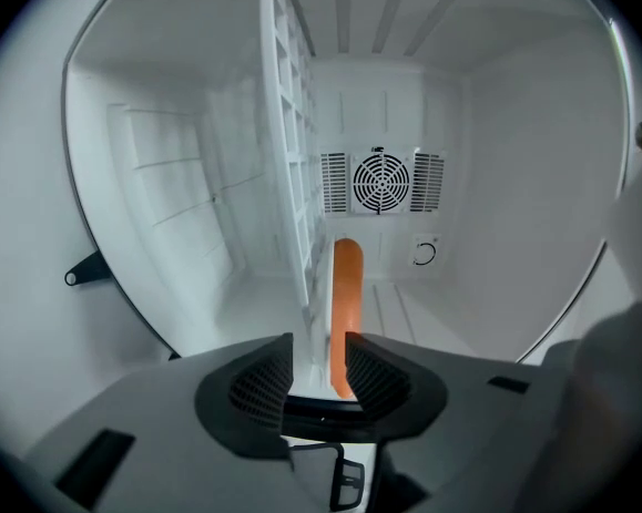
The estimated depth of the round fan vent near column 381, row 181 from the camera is 22cm.
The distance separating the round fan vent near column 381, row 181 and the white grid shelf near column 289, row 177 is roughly 18cm.
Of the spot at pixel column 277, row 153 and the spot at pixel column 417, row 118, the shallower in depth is the spot at pixel column 277, row 153.
